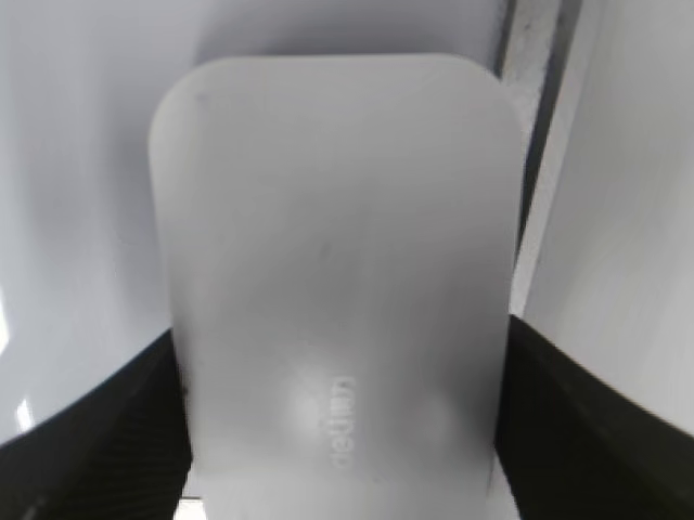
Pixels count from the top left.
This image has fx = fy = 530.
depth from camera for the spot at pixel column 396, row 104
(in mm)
84
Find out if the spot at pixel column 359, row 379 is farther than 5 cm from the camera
Yep.
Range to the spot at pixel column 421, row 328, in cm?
9.6
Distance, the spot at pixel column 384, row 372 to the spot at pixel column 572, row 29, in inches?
3.1
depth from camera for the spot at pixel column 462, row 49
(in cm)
11.0
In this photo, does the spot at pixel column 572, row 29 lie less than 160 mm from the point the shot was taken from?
Yep.
